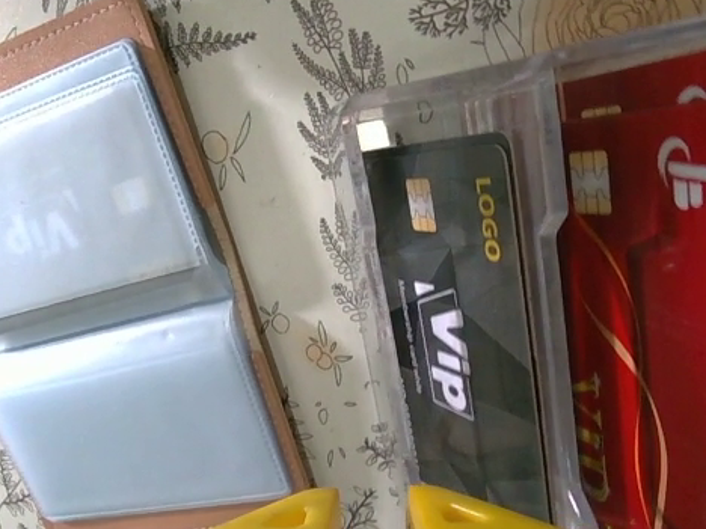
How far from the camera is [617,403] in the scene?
10.8 centimetres

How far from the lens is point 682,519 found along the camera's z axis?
0.10 meters

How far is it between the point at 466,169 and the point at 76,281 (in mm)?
121

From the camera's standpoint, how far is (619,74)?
3.67 inches

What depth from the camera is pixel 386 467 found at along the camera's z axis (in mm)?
173

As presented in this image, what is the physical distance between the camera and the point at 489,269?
10.8 centimetres

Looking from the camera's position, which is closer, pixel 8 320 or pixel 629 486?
pixel 629 486

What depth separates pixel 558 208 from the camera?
94 millimetres

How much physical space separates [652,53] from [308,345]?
0.12 m

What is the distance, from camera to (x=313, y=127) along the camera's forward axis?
0.506 feet

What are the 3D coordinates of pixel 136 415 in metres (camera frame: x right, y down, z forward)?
(-0.066, 0.046, 0.178)

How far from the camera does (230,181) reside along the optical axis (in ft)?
0.54

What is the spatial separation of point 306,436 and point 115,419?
2.33 inches

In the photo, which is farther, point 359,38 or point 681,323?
point 359,38

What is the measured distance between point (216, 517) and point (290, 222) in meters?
0.10

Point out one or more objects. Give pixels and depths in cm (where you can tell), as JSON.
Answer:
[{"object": "black credit card", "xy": [460, 321], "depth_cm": 11.9}, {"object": "clear plastic tray", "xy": [365, 140]}]

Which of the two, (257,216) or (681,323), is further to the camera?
(257,216)

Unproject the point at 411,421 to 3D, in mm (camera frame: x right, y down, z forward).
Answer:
(14, 39, 143)
